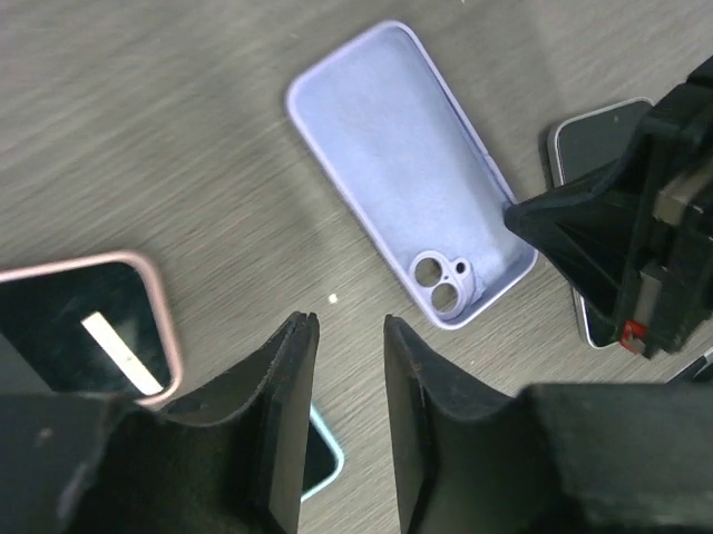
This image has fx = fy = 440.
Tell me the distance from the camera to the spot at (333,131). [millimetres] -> 222
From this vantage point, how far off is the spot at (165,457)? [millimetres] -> 40
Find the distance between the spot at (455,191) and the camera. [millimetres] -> 241
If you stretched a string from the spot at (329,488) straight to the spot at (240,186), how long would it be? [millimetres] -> 180
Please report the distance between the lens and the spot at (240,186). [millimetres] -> 217
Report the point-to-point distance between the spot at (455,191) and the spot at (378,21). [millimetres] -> 96
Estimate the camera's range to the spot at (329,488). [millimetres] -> 256
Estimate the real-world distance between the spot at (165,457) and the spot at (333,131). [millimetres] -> 202
